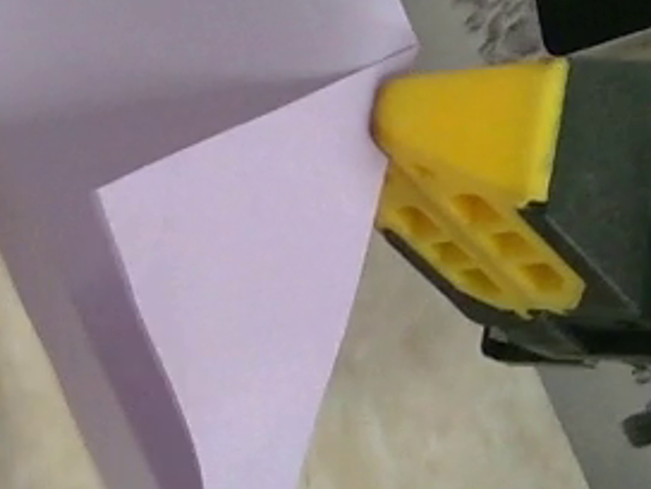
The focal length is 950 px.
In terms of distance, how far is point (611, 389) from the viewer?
0.757 meters

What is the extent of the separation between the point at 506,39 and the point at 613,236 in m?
0.589

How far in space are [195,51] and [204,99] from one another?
0.037 feet

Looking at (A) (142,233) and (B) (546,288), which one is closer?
(A) (142,233)

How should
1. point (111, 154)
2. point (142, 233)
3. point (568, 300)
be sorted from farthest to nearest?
point (568, 300), point (111, 154), point (142, 233)

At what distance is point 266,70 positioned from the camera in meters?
0.203

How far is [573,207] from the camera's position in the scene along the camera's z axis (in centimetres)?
20.5

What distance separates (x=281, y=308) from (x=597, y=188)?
72 mm

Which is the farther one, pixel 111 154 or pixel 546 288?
pixel 546 288

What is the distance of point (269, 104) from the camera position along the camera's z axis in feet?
0.661

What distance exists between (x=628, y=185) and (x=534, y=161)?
0.026 meters

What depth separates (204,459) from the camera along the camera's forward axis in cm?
17.6

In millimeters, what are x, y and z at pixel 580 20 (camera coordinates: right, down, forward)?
(70, -63, 279)

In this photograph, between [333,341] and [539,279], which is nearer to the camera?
[333,341]

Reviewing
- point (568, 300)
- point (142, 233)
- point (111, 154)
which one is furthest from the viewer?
point (568, 300)

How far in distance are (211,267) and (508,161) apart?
2.59 inches

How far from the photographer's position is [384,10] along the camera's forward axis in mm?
213

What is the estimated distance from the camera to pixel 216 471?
0.584 feet

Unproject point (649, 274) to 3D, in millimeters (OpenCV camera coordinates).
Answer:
(68, 6, 219)

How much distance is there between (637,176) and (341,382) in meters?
0.279

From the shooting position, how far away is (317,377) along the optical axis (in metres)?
0.192

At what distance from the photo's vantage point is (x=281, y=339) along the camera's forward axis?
18.7 cm

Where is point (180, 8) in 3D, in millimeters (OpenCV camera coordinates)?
(-32, -52, 203)
